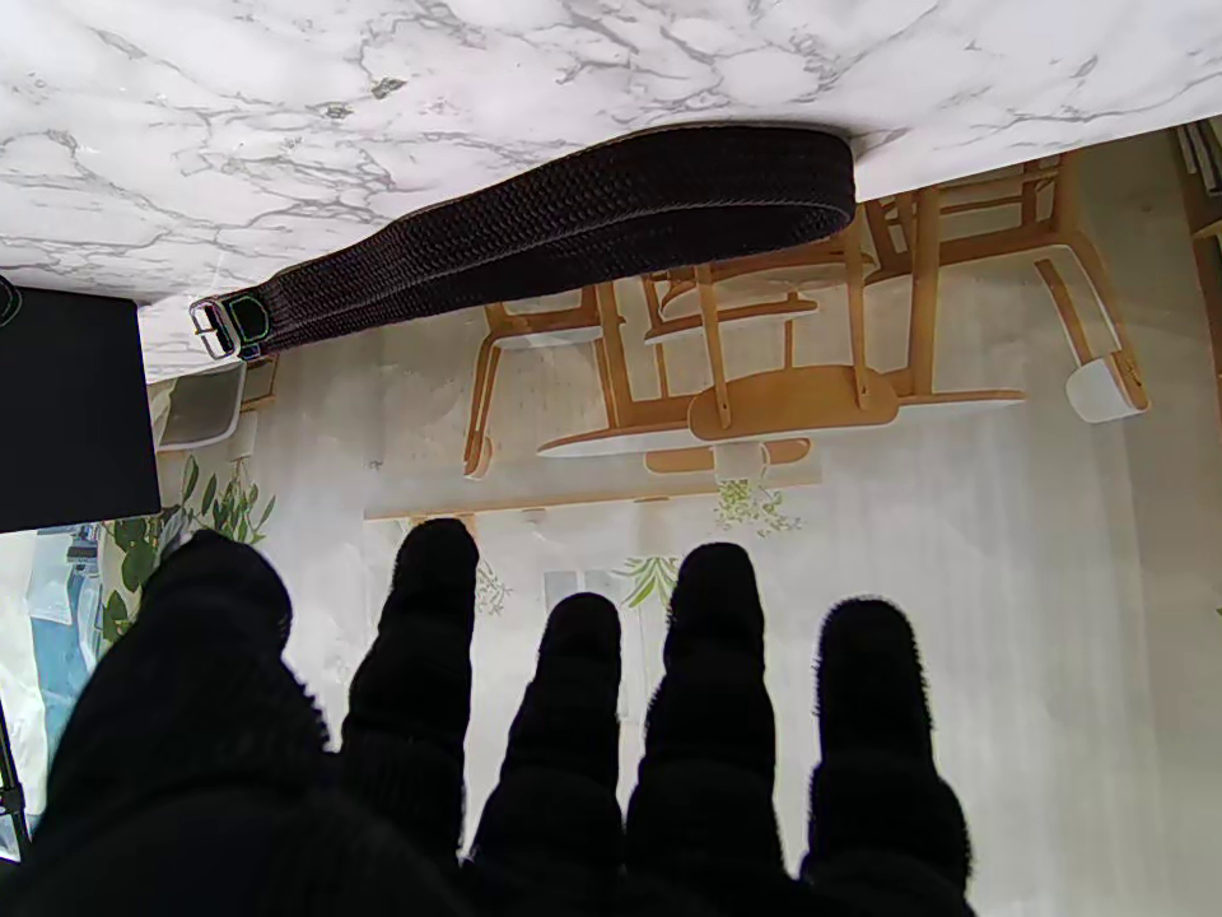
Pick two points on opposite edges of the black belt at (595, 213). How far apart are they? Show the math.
Physical size ≈ 35.1 cm
Edges: (259, 284), (852, 160)
Apparent size = sqrt((852 - 259)^2 + (284 - 160)^2) = 606 px
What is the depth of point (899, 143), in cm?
33.1
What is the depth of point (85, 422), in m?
0.445
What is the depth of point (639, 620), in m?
0.667
